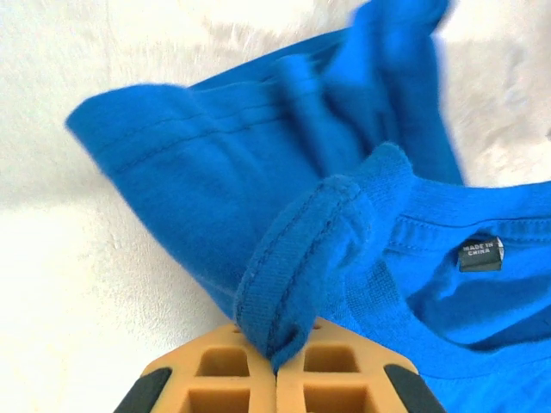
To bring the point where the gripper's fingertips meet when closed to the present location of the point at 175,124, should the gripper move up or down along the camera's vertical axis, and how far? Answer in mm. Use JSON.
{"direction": "up", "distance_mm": 63}

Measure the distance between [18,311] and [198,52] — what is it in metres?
0.135

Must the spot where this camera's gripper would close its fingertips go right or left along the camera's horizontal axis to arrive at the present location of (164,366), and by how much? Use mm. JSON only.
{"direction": "left", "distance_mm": 22}

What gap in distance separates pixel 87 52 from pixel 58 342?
120mm

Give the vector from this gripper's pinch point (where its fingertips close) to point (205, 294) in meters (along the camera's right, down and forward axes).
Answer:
(-0.033, 0.010, 0.069)

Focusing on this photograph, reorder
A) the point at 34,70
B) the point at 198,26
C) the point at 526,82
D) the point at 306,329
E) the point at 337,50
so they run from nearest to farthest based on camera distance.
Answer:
1. the point at 306,329
2. the point at 34,70
3. the point at 198,26
4. the point at 337,50
5. the point at 526,82

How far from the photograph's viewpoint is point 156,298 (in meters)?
0.153

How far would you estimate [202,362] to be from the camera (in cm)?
6.8

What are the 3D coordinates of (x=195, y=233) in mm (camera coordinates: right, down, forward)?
(-25, 9, 108)

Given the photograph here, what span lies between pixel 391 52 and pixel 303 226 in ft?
0.525

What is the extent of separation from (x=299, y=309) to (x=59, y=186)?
117 mm

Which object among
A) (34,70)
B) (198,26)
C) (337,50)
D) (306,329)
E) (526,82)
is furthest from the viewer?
(526,82)

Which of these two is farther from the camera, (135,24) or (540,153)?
(540,153)

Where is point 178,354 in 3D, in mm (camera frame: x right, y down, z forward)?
(-19, 31, 69)

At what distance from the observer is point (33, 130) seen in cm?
13.1

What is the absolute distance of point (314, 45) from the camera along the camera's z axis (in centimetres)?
18.5

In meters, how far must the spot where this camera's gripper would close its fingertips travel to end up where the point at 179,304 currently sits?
0.079

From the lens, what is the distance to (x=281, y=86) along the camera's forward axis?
164 mm

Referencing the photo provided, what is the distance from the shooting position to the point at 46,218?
13.4cm

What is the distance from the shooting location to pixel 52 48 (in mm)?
134

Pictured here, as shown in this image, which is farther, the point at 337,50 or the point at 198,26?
the point at 337,50

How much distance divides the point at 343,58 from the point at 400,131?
57mm

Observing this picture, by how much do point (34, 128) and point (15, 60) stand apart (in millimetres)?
26

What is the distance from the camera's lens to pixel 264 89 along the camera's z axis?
16.4 centimetres

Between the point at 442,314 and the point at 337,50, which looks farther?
the point at 337,50

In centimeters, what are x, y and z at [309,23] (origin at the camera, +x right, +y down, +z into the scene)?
(2.1, -10.1, 18.6)

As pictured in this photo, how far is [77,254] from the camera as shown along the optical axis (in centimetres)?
13.9
